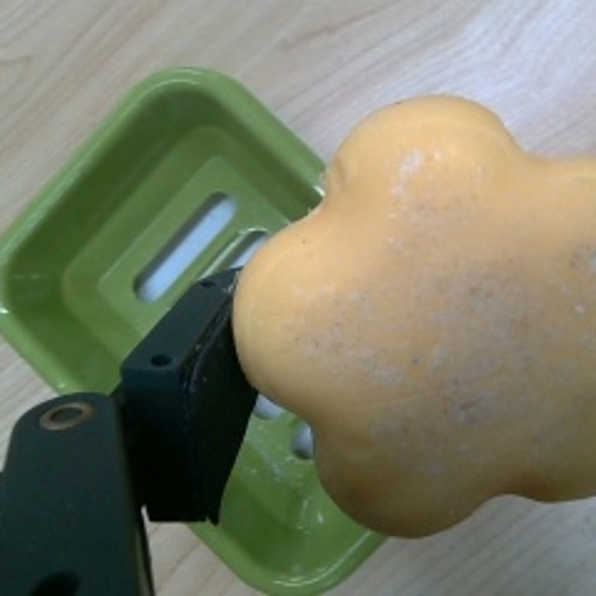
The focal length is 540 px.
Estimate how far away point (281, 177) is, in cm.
15.0
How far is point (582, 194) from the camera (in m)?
0.070
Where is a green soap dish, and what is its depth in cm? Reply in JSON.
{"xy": [189, 177], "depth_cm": 16.4}
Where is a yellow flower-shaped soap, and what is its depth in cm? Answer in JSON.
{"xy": [445, 309], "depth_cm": 7.0}
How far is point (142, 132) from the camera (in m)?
0.143
